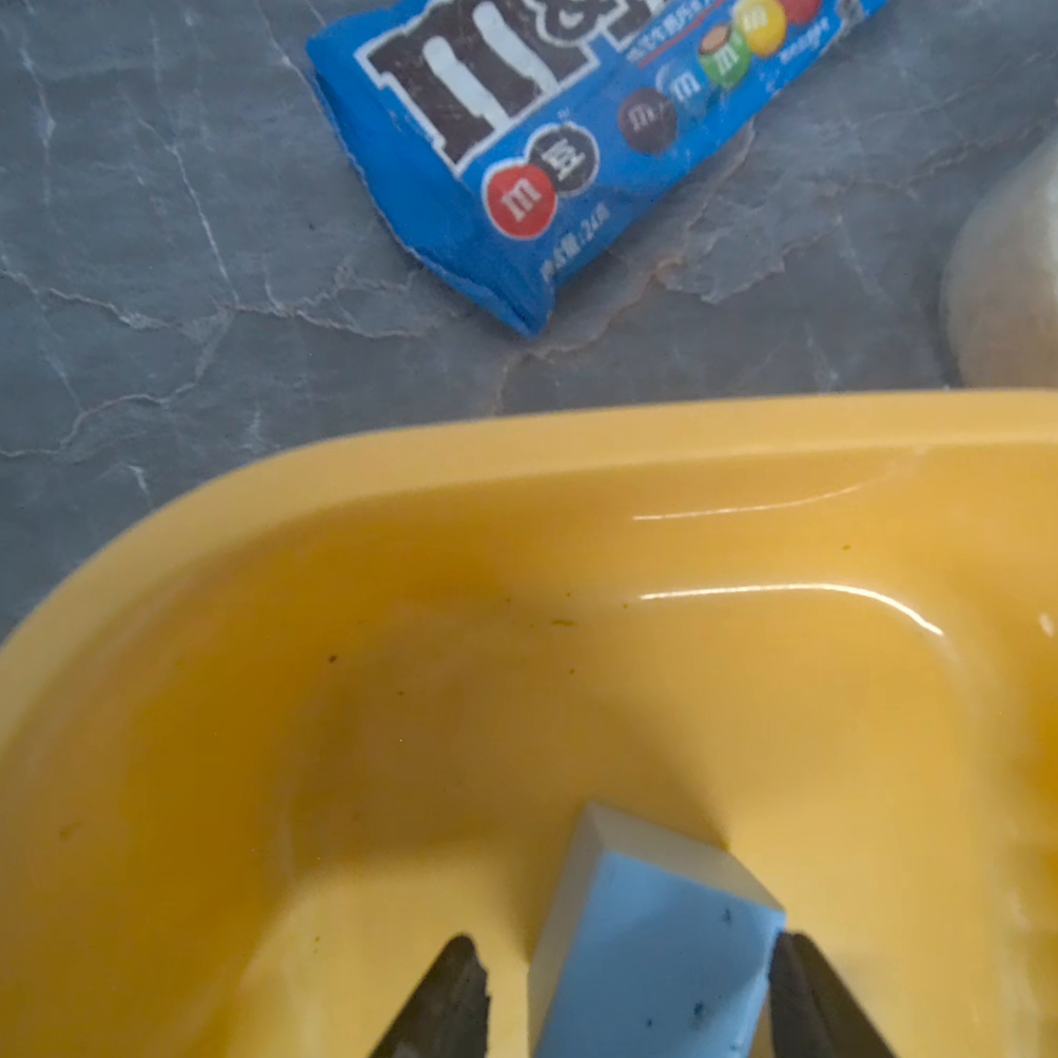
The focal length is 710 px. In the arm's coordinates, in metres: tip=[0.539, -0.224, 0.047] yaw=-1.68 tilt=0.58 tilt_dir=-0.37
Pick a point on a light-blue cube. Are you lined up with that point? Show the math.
Light-blue cube: pixel (649, 967)
Going straight down, the gripper lands at: (623, 938)
Gap right in the image ≈ 0.003 m
Gap up in the image ≈ -0.004 m
Image right, in the arm's axes = (cos(yaw), sin(yaw)) = (cos(-1.68), sin(-1.68)) = (-0.109, -0.994)
Image up, in the arm's axes = (-sin(yaw), cos(yaw)) = (0.994, -0.109)
Move = gap right × image right + gap up × image up = 0.003 × (-0.109, -0.994) + (-0.004) × (0.994, -0.109) = (-0.004, -0.003) m
New position = tip + move = (0.539, -0.224) + (-0.004, -0.003) = (0.535, -0.227) m
Distance to move = √((-0.004)² + (-0.003)²) = 0.005 m
Lined up (within 0.02 m)? 0.005 < 0.02, so yes
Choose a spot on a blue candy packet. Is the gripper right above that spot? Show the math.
Blue candy packet: pixel (530, 98)
Going straight down, the gripper lands at: (623, 938)
Gap right in the image ≈ -0.014 m
Gap up in the image ≈ 0.128 m
Image right, in the arm's axes = (cos(yaw), sin(yaw)) = (cos(-1.68), sin(-1.68)) = (-0.109, -0.994)
Image up, in the arm's axes = (-sin(yaw), cos(yaw)) = (0.994, -0.109)
Move = gap right × image right + gap up × image up = -0.014 × (-0.109, -0.994) + 0.128 × (0.994, -0.109) = (0.129, 0.000) m
New position = tip + move = (0.539, -0.224) + (0.129, 0.000) = (0.668, -0.224) m
Distance to move = √(0.129² + 0.000²) = 0.129 m
Lined up (within 0.02 m)? 0.129 ≥ 0.02, so no
